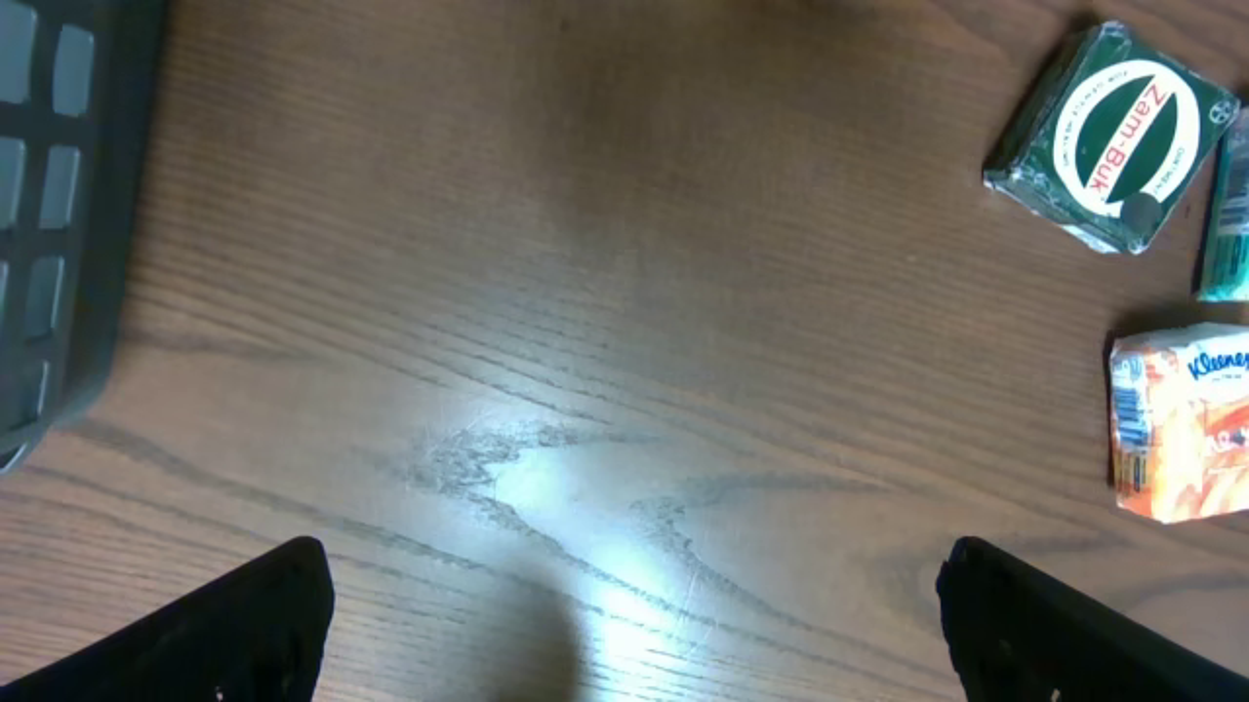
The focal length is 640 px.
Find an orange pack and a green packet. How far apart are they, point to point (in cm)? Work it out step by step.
Orange pack: pixel (1181, 422), depth ≈ 24.2 cm
Green packet: pixel (1113, 135), depth ≈ 23.0 cm
Difference across the image ≈ 11.2 cm
Depth difference = 24.2 − 23.0 = 1.2 cm
Distance = √(difference across the image² + depth difference²) = √(11.2² + 1.2²) = 11.3 cm
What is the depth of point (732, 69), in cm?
24.6
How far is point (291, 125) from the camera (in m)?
0.24
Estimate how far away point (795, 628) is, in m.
0.29
